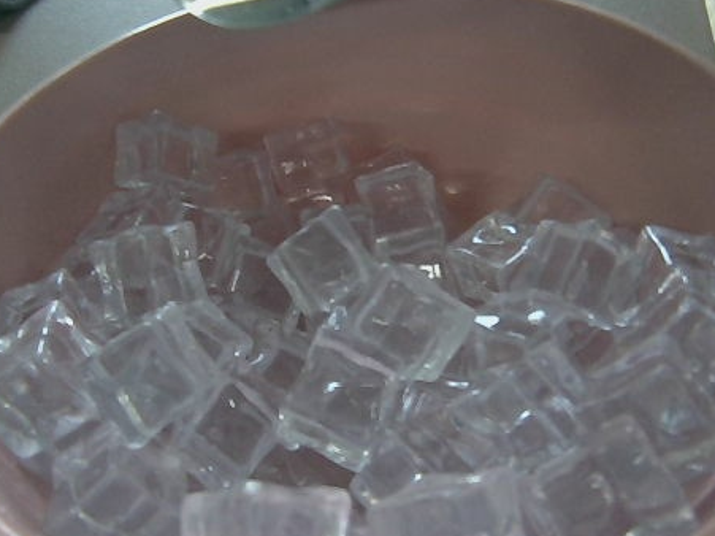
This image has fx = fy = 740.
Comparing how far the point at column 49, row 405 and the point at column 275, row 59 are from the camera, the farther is the point at column 275, row 59.
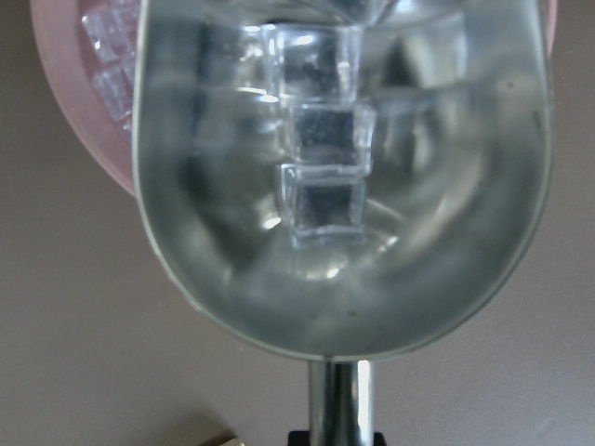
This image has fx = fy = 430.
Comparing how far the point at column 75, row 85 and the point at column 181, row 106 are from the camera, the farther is the point at column 75, row 85.
